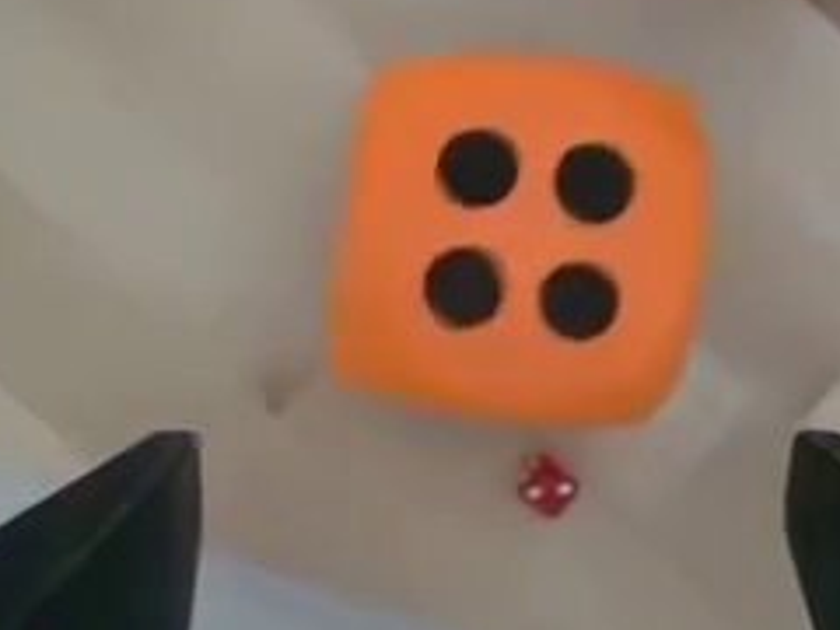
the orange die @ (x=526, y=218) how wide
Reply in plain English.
Width-wise, the orange die @ (x=526, y=218) comes in at 78 millimeters.
